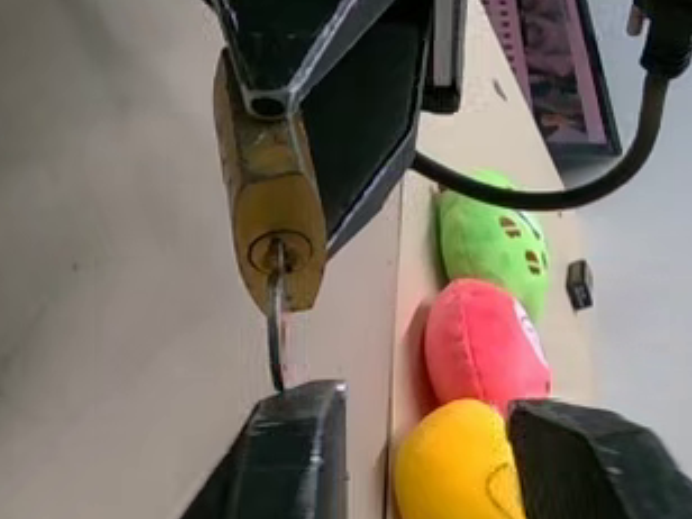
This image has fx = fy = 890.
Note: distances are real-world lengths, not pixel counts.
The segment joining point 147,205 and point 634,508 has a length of 20 cm.
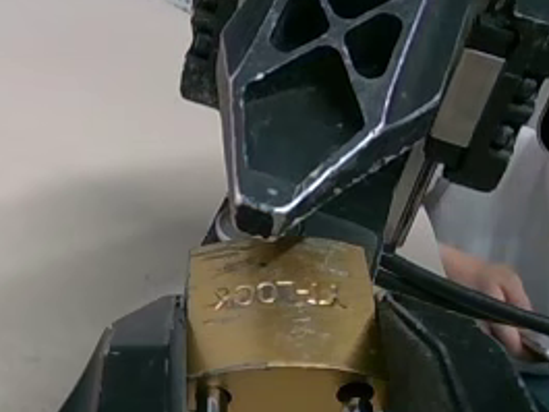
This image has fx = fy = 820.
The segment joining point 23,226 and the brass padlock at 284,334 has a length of 21 cm.
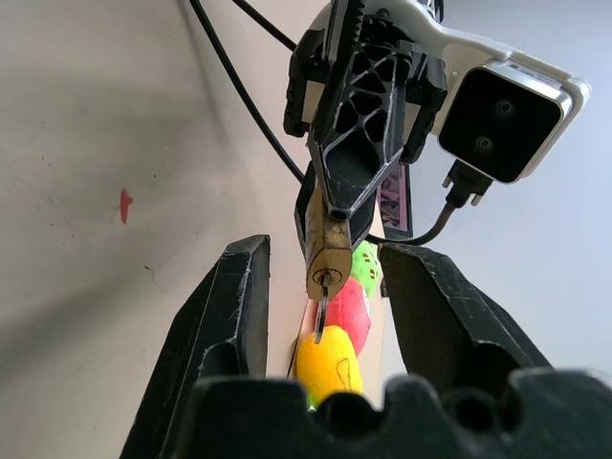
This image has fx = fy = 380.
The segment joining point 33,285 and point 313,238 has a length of 10 cm.
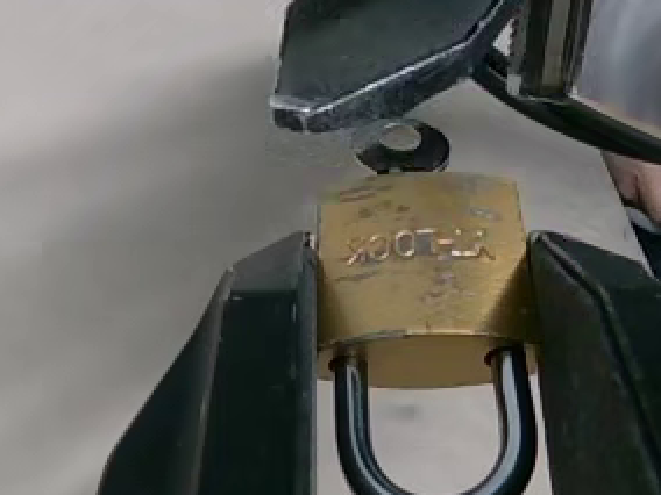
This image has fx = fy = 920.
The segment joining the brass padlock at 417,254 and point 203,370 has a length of 3 cm.
